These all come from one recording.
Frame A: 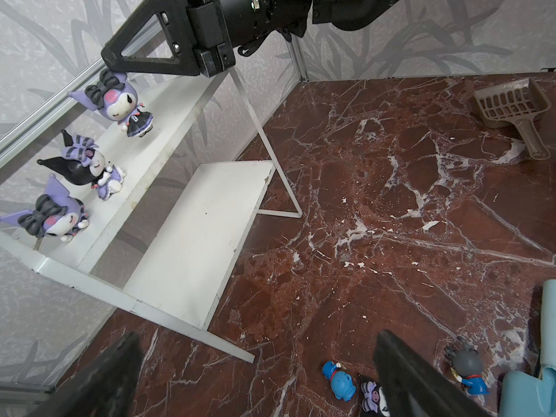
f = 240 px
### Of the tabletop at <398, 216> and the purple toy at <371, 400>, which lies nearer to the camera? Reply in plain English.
Closer: the purple toy

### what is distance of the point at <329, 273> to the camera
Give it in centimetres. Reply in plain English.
Somewhere near 45.8 centimetres.

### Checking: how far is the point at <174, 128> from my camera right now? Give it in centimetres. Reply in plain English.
The depth is 25.4 centimetres.

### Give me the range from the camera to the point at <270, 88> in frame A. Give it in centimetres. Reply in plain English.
That's 86.5 centimetres.

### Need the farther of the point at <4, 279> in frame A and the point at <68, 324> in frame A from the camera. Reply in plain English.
Probably the point at <68, 324> in frame A.

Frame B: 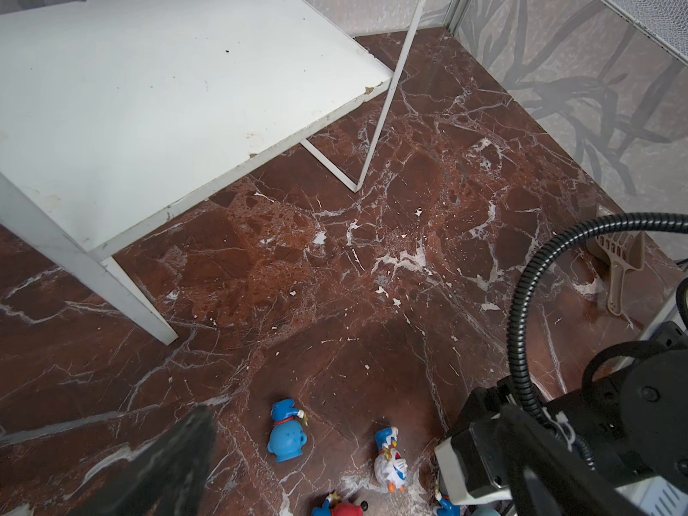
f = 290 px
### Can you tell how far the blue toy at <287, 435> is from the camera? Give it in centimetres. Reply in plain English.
Roughly 25.7 centimetres.

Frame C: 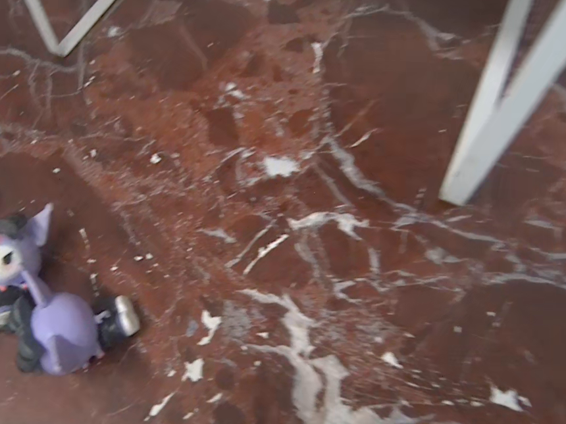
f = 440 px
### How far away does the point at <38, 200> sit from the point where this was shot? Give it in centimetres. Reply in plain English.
Looks like 25.6 centimetres.

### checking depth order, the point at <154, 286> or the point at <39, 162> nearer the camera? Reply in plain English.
It looks like the point at <154, 286> is nearer.

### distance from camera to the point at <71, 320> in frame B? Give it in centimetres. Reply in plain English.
Around 28.8 centimetres.

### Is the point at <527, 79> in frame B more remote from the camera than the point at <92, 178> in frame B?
yes

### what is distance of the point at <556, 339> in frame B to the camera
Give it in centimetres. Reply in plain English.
Close to 38.3 centimetres.

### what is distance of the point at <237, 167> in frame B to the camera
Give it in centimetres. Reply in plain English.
It's about 20.0 centimetres away.

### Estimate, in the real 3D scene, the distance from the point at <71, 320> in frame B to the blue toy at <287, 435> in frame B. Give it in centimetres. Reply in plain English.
The distance is about 23.1 centimetres.

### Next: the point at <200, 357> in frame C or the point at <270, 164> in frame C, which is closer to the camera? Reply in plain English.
Pretty sure it's the point at <200, 357> in frame C.

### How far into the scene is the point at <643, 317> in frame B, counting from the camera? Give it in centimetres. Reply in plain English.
It's roughly 42.9 centimetres from the lens.

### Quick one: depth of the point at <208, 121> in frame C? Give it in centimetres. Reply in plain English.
29.3 centimetres.

